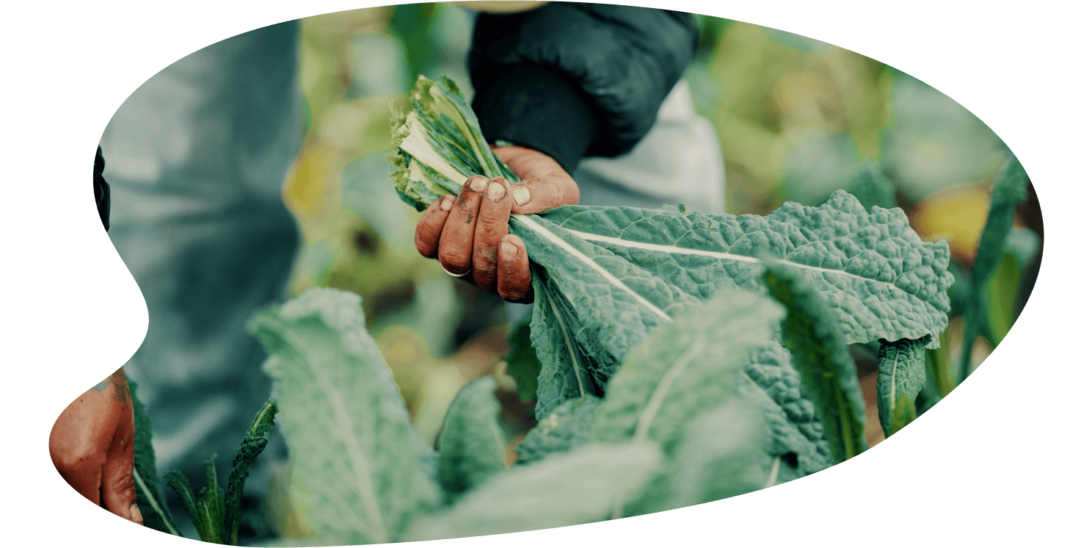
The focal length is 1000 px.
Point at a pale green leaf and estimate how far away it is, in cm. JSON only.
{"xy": [344, 419], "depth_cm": 51.5}
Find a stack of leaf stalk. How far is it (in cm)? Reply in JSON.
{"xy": [687, 265], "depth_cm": 69.3}
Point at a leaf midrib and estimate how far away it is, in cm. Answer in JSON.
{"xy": [716, 255], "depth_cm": 69.0}
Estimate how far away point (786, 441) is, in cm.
58.5
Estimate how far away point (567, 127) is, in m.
0.880
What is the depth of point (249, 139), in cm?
101.5
